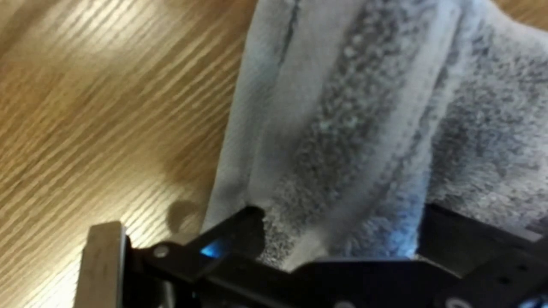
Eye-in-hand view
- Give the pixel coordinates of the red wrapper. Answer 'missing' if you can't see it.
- missing
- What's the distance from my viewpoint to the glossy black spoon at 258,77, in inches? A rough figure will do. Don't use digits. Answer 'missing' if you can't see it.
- missing
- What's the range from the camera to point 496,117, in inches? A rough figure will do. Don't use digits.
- five inches
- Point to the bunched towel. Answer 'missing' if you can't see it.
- 342,119
